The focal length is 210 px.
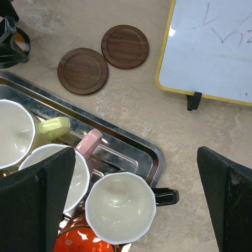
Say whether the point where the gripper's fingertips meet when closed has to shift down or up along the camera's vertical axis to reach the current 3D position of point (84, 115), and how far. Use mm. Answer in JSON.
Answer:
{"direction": "up", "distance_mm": 36}

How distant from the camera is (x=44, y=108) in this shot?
36.9 centimetres

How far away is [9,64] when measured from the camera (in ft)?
1.234

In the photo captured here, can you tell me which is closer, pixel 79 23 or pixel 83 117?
pixel 83 117

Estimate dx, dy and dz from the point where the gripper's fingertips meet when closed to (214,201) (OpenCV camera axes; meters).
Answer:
(0.043, 0.026, -0.034)

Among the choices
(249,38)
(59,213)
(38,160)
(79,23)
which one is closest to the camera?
(59,213)

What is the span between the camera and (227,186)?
97mm

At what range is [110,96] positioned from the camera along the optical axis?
1.248ft

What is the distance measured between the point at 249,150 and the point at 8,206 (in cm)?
41.4

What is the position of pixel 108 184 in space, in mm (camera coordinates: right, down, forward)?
(-22, 72, 255)

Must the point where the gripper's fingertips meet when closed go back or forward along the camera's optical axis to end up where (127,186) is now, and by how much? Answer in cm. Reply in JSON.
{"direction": "forward", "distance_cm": 11.7}

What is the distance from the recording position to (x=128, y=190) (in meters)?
0.270

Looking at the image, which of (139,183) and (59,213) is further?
(139,183)

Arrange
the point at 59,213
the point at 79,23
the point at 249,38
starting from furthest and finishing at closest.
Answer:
the point at 79,23
the point at 249,38
the point at 59,213

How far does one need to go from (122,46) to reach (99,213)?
0.965ft

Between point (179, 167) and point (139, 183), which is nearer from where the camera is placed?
point (139, 183)

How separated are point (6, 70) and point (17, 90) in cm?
4.2

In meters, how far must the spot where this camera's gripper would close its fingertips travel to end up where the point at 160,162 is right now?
0.219

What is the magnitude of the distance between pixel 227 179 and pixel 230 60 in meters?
0.302

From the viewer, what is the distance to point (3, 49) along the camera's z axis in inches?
12.44

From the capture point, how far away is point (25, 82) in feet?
1.197

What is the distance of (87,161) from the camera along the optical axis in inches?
10.21

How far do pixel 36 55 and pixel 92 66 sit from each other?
4.13 inches

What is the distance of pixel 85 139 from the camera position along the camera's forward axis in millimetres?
266

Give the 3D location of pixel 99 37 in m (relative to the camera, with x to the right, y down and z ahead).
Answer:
(-0.049, -0.167, 0.396)

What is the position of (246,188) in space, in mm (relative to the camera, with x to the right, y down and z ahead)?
(49, 25, 80)

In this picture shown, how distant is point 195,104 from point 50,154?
246mm
